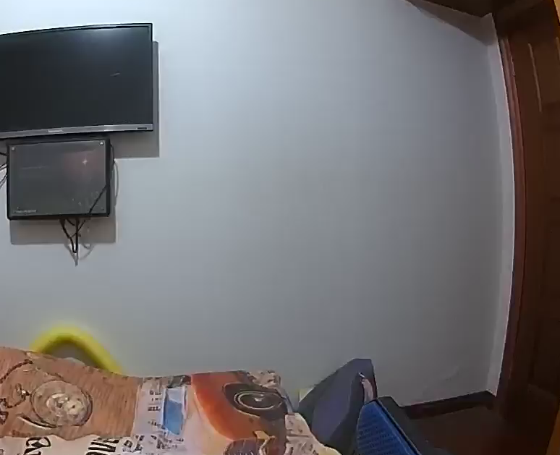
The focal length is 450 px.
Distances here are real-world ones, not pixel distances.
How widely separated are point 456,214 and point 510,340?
692mm

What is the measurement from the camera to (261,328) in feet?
5.74

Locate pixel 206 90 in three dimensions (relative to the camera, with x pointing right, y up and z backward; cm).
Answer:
(-26.5, 54.0, -167.8)

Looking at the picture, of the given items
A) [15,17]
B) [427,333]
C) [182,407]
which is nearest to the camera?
[182,407]

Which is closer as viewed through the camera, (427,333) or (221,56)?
(221,56)

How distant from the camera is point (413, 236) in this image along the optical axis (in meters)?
1.95

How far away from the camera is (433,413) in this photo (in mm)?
2028

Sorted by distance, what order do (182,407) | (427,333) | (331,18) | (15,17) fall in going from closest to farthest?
(182,407) < (15,17) < (331,18) < (427,333)

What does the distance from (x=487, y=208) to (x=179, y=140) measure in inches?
59.30

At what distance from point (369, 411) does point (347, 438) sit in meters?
1.57

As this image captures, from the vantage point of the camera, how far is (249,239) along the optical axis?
1.73 m

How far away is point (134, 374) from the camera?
1.60 m

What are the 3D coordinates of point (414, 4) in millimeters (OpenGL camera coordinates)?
(730, 1099, -1972)

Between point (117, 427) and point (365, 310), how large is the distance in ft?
4.33

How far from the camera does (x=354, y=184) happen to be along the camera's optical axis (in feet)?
6.10

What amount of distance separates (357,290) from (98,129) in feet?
3.98

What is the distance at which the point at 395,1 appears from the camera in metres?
1.94

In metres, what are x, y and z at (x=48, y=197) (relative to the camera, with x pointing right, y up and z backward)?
(-0.817, 0.121, -1.443)

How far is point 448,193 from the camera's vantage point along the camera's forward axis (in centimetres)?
200.5

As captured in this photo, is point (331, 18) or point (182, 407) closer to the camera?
point (182, 407)

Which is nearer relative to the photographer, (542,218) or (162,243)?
(162,243)

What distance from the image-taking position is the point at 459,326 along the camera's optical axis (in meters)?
2.05

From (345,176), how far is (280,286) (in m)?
0.53
